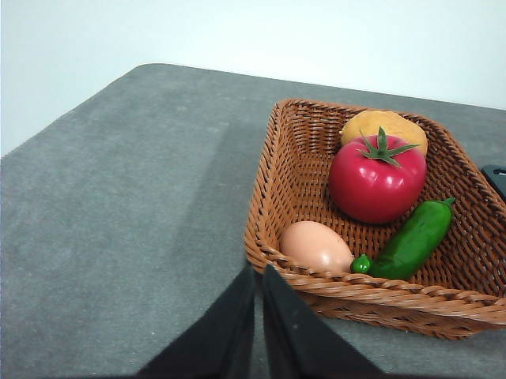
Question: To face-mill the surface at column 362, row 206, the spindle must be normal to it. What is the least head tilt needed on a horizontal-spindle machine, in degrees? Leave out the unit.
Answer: 15

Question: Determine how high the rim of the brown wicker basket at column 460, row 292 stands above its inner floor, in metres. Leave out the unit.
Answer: 0.055

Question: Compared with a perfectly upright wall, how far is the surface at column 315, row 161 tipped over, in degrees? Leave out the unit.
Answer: 88

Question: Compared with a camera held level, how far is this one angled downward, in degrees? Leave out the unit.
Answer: 33

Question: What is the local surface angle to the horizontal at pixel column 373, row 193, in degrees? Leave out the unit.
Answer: 84

